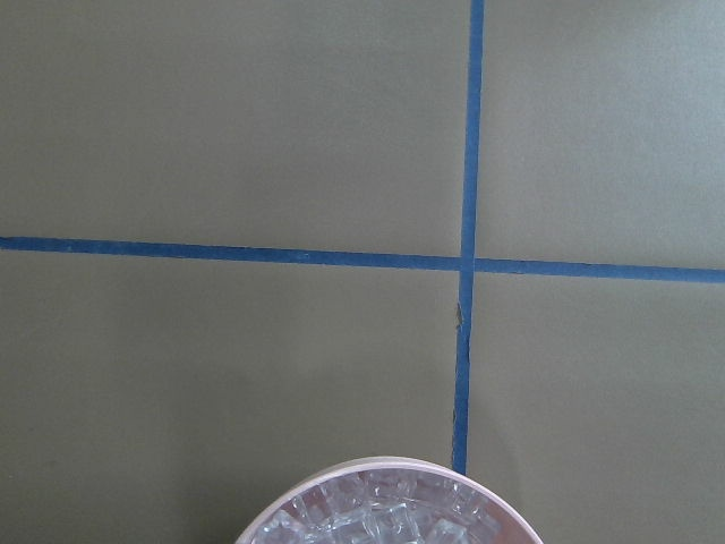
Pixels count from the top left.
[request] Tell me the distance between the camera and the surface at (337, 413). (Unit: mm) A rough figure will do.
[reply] 379
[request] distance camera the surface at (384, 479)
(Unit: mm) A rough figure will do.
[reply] 328
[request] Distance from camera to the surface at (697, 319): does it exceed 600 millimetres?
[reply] no
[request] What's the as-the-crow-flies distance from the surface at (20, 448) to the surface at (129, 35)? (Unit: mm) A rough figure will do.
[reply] 310
